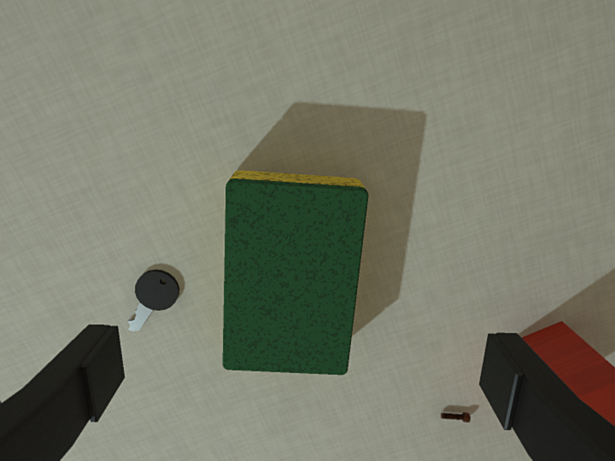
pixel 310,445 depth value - 31 cm
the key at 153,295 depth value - 27 cm
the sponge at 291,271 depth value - 23 cm
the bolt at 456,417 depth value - 30 cm
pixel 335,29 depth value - 23 cm
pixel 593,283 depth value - 28 cm
